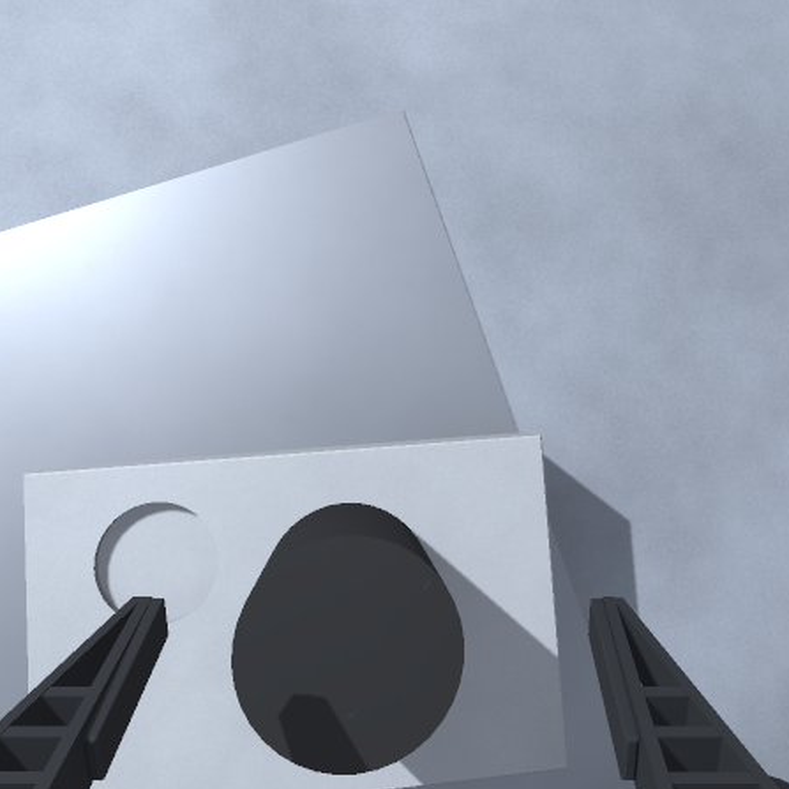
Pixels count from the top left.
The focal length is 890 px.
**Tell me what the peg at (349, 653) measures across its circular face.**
4.1 cm

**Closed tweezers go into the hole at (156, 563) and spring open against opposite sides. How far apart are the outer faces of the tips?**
2.9 cm

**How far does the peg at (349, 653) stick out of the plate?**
6.2 cm

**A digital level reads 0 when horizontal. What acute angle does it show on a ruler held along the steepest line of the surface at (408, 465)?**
0 degrees

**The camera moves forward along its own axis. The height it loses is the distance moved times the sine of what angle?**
87 degrees

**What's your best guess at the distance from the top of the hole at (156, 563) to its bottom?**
0.3 cm

